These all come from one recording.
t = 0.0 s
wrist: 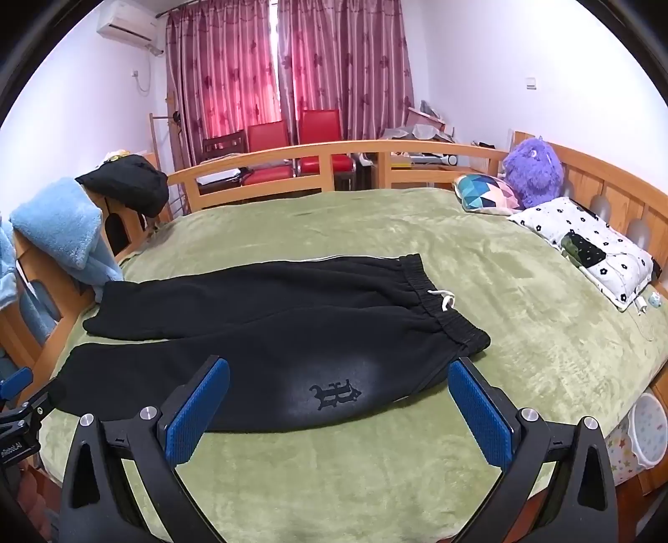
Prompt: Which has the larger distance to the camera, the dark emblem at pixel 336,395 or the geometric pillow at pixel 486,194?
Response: The geometric pillow

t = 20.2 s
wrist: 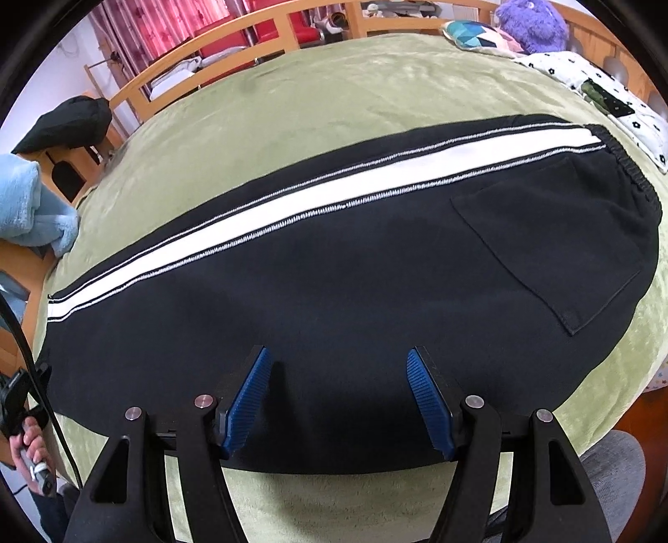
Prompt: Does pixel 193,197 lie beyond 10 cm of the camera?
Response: Yes

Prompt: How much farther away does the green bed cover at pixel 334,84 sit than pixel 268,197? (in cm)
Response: Approx. 18.2 cm

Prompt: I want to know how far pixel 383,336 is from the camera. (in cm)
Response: Approx. 15.1 cm

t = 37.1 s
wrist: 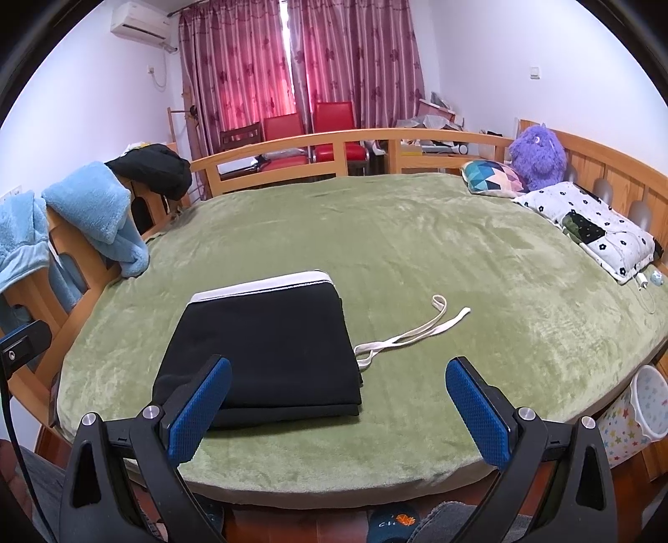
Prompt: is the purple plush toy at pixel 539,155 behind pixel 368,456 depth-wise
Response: Yes

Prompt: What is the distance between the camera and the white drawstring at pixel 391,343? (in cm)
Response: Approx. 39.0 cm

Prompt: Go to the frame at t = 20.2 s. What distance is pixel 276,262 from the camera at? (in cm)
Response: Approx. 19.5 cm

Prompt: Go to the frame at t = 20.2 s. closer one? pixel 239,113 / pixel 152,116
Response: Pixel 239,113

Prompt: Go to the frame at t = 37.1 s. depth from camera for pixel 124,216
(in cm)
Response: Approx. 57.9 cm

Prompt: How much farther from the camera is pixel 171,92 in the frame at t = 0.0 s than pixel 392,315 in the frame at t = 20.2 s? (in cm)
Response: 143.8 cm

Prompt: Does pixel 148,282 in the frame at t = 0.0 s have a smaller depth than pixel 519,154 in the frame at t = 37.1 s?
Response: Yes

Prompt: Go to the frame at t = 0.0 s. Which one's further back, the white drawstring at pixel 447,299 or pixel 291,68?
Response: Pixel 291,68

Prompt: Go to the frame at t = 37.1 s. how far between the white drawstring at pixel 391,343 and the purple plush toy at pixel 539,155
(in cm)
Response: Approx. 124.0 cm

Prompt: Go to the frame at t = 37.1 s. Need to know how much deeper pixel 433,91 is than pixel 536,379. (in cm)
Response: Approx. 148.9 cm

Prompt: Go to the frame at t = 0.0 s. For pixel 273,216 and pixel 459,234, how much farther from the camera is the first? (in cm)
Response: Approx. 18.0 cm

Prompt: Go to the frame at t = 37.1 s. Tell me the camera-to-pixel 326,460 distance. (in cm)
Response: Approx. 25.9 cm

